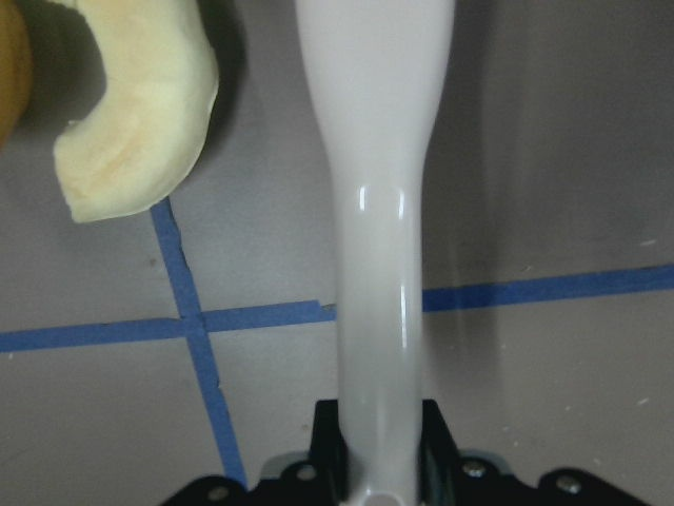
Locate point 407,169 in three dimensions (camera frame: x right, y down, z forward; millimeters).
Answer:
(18, -22, 126)

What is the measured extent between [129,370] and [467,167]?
6.60 inches

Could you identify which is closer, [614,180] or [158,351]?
[614,180]

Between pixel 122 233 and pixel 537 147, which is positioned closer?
pixel 537 147

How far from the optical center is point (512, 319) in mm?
193

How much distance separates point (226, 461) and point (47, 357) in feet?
0.31

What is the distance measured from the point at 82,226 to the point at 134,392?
7.9 cm

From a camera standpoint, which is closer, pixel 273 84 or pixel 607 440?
pixel 273 84

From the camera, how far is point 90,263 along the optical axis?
7.90 inches

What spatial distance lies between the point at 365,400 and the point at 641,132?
12.9 centimetres

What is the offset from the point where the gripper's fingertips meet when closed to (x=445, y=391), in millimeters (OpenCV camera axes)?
(33, 0, 46)

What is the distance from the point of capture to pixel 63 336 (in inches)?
8.45

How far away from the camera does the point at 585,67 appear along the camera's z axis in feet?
0.52

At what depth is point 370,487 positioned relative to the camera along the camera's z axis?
0.435 feet

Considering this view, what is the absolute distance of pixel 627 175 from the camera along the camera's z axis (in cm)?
17.0

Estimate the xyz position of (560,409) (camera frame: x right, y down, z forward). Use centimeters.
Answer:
(9.3, 6.5, 20.5)

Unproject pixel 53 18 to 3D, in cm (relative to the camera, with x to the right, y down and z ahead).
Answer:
(-9.9, -8.2, 16.9)

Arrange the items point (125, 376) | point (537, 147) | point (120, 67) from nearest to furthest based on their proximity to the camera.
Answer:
1. point (120, 67)
2. point (537, 147)
3. point (125, 376)

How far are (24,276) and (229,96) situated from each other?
4.68 inches

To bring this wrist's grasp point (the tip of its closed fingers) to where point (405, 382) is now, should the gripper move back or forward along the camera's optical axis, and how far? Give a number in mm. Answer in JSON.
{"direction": "back", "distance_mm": 29}

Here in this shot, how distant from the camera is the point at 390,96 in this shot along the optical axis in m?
0.12

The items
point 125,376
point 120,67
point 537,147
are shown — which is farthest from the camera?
point 125,376

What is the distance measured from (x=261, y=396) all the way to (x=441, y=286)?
9.3 cm

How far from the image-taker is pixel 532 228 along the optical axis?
17.9 cm

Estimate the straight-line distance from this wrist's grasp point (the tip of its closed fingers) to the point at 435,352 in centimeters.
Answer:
5.2

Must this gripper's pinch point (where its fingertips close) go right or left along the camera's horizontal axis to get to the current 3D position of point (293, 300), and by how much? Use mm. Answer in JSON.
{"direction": "left", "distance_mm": 30}

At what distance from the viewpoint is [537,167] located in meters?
0.17
